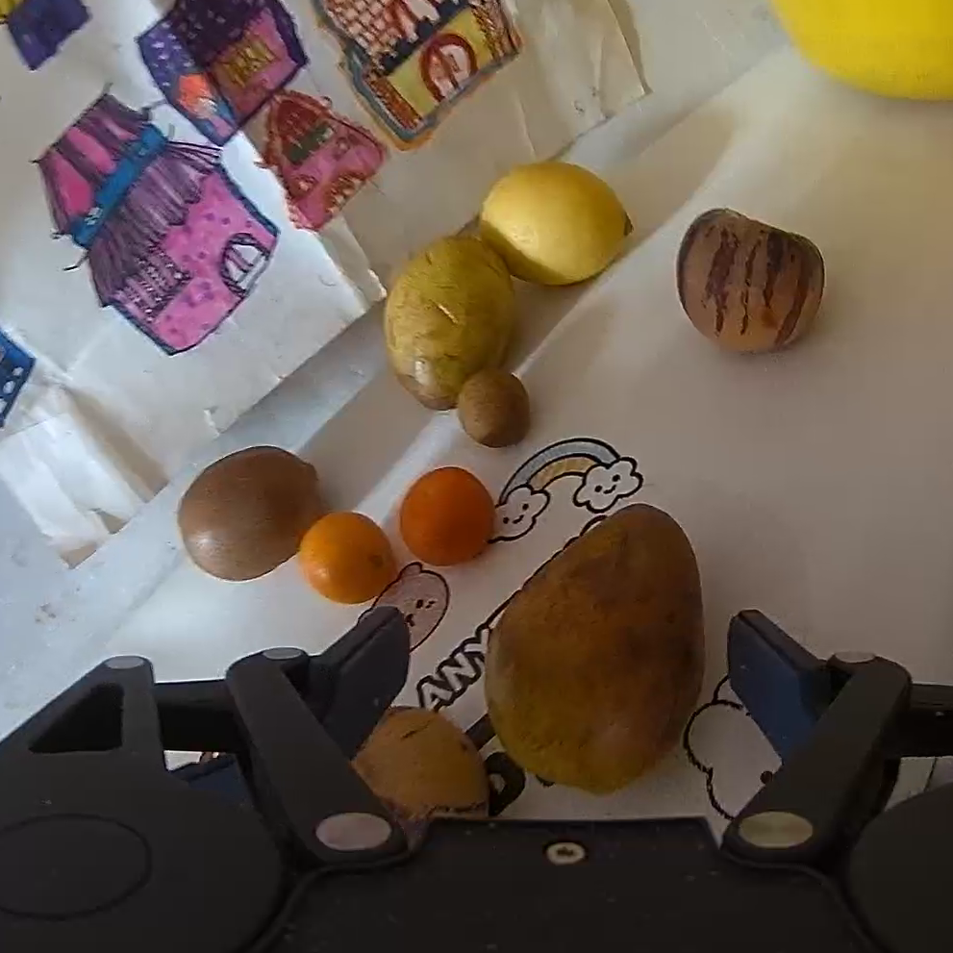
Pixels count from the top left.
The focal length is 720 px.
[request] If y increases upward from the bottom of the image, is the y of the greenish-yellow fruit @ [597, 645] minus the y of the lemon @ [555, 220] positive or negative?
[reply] negative
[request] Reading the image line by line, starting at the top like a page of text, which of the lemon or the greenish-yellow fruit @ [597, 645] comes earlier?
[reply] the lemon
